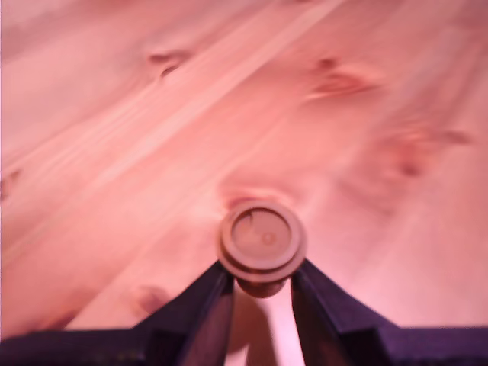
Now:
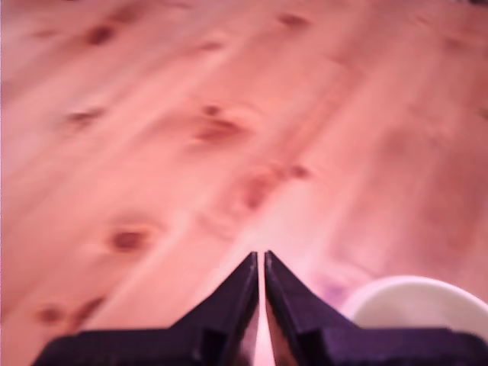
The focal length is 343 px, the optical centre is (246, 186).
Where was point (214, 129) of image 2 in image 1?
[336, 83]
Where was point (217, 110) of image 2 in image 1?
[334, 63]
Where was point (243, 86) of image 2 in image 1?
[358, 41]
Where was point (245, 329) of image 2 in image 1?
on the gripper
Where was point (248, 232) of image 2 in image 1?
[413, 207]
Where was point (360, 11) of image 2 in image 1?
out of view
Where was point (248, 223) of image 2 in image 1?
[410, 196]
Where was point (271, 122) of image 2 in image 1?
[404, 81]
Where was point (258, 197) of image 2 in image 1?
[414, 164]
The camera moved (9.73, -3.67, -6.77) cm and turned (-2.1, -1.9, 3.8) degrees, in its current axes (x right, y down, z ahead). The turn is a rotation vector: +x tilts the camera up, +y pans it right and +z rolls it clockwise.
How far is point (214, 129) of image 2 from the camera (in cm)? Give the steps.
Match in image 1: (336, 83)
Lens distortion: small
Without the rotation = (336, 83) rotated by (2.1, 1.9, -3.8) degrees = (342, 62)
Disparity in x = 342 - 214 = 128 px
Pixels from centre = 342 - 246 = 96 px
Depth = (focal length * move right - pixels from centre * move ahead) / disparity = (343 * 9.73 - 96 * (-6.77)) / 128 = (3337.39 - (-649.92)) / 128 = 3987.31 / 128 = 31.2 cm
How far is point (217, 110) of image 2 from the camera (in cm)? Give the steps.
Match in image 1: (334, 63)
Lens distortion: small
Without the rotation = (334, 63) rotated by (2.1, 1.9, -3.8) degrees = (339, 41)
Disparity in x = 339 - 217 = 122 px
Pixels from centre = 339 - 246 = 93 px
Depth = (focal length * move right - pixels from centre * move ahead) / disparity = (343 * 9.73 - 93 * (-6.77)) / 122 = (3337.39 - (-629.61)) / 122 = 3967 / 122 = 32.5 cm
